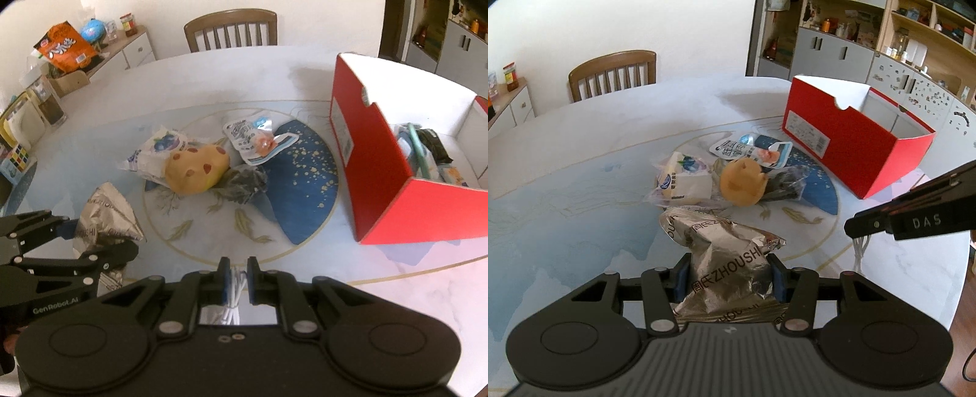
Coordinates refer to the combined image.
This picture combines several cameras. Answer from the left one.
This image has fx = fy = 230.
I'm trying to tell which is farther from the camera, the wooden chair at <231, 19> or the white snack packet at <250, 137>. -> The wooden chair.
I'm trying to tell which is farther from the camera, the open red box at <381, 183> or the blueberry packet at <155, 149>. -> The blueberry packet.
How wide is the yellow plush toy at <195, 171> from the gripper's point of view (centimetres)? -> My estimate is 4.7 centimetres.
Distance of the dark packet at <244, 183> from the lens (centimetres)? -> Close to 20.8 centimetres.
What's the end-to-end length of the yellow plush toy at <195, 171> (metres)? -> I'd put the yellow plush toy at <195, 171> at 0.068 metres.
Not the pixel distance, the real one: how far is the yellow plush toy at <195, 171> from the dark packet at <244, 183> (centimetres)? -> Around 4.8 centimetres.
